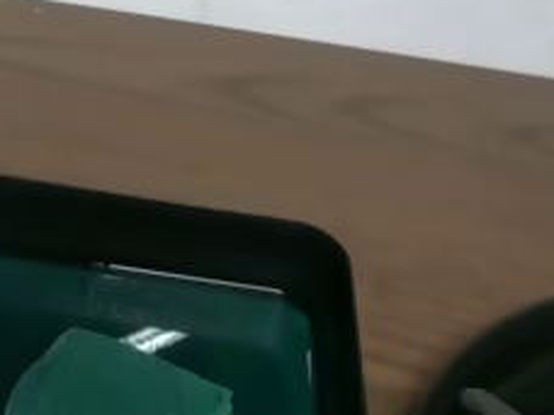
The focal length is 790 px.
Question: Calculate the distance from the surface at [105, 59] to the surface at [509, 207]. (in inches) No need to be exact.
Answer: 11 inches

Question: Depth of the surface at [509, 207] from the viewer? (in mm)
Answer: 465 millimetres

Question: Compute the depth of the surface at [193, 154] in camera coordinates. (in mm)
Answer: 453 millimetres

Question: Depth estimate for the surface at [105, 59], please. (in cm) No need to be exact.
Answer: 53 centimetres

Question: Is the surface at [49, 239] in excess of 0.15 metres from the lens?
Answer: yes

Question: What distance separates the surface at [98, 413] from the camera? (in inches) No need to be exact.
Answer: 10 inches

